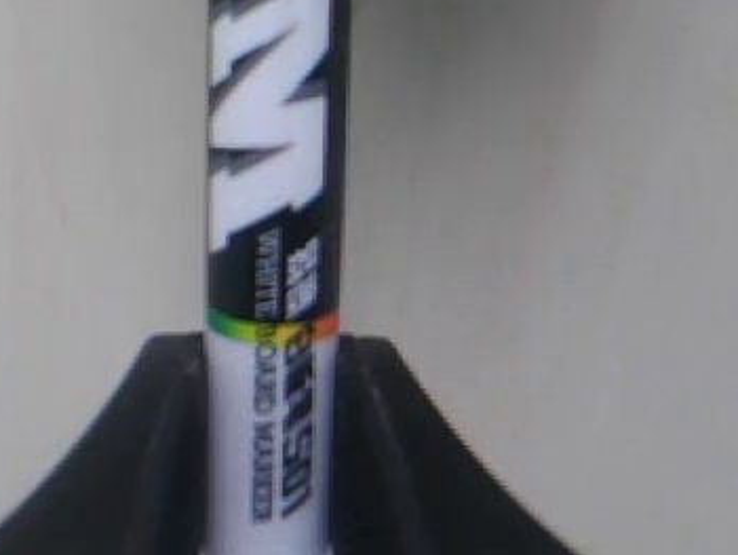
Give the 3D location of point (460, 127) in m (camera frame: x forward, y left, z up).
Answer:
(0.138, -0.012, 0.020)

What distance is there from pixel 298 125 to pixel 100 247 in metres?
0.08

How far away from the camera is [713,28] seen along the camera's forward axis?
0.407ft

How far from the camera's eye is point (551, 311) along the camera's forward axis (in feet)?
0.48

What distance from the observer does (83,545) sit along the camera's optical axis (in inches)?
3.01

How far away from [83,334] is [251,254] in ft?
0.28

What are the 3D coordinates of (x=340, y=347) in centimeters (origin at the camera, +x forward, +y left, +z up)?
(11.4, 0.3, -0.7)

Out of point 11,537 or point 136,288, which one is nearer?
point 11,537

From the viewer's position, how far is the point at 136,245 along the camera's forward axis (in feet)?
0.53

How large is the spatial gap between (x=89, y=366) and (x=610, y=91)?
0.316ft

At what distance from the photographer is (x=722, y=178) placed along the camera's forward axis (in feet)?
0.43

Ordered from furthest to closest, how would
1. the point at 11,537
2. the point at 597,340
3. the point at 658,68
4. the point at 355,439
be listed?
the point at 597,340 > the point at 658,68 > the point at 355,439 > the point at 11,537

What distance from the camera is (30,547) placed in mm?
76

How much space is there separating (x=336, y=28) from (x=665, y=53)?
0.179 ft

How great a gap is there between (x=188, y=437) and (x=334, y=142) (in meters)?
0.03

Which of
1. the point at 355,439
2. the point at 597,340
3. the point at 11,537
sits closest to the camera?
the point at 11,537

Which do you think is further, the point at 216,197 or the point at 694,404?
the point at 694,404

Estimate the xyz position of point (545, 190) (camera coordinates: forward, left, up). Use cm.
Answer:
(13.9, -2.3, 1.1)

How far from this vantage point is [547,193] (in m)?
0.14

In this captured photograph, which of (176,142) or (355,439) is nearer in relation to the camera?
(355,439)

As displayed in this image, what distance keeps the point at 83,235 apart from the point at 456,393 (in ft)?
0.20

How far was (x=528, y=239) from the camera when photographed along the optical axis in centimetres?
14.3

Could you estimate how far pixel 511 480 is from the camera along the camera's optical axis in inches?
6.42
